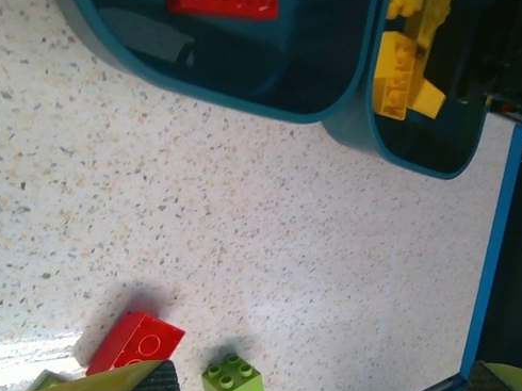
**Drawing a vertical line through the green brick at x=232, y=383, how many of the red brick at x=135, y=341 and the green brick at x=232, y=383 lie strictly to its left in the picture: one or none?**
one

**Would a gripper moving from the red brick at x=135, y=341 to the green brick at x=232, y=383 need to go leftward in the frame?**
no

